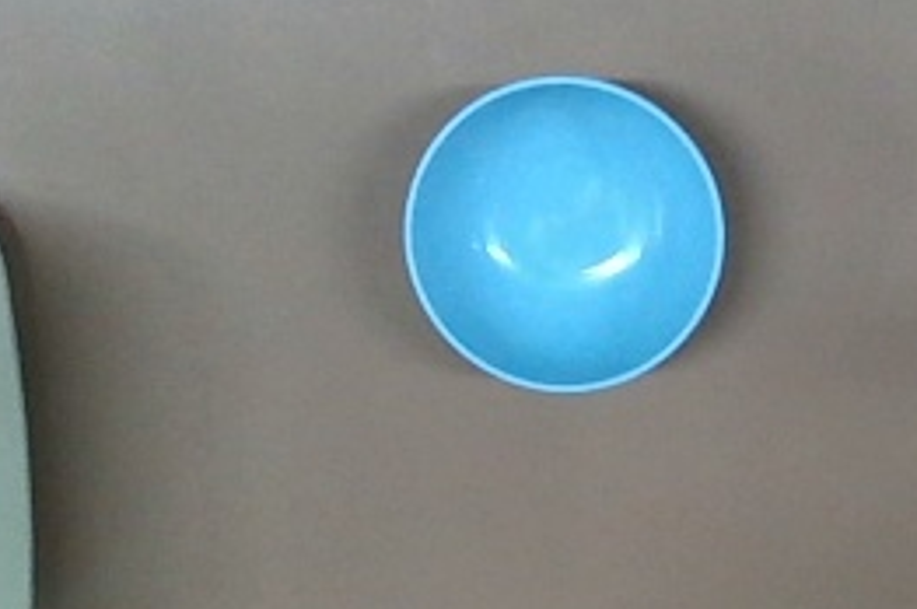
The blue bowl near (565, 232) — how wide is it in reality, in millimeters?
I'd estimate 138 mm.

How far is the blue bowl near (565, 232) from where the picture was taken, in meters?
0.611 m.

